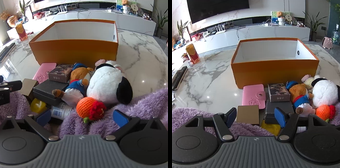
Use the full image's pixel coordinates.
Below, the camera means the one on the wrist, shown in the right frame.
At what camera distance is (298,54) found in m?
0.458

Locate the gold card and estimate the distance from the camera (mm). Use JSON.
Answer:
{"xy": [248, 113], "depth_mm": 245}

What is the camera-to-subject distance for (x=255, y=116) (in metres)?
0.237

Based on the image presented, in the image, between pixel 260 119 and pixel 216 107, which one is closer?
pixel 260 119

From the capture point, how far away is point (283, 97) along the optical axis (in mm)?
264

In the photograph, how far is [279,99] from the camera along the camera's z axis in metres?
0.266

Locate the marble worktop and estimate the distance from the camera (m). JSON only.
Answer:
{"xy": [204, 77], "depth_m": 0.450}

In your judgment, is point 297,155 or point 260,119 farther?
point 260,119

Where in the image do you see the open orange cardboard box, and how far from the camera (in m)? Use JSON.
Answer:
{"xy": [275, 72], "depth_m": 0.310}

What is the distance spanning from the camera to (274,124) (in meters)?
0.229

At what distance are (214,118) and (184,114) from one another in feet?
0.419

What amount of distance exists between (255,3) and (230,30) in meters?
0.742

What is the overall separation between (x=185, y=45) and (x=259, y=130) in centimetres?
226.0

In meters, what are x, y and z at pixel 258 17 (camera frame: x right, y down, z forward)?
(0.043, -1.371, 1.636)

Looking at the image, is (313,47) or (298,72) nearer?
(298,72)

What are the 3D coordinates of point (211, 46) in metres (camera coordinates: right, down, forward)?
(-0.894, -0.764, 1.688)

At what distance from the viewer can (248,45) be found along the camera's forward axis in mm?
456

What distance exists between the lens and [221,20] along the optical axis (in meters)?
1.557

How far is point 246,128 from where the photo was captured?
0.200 meters

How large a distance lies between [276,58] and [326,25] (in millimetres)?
2444
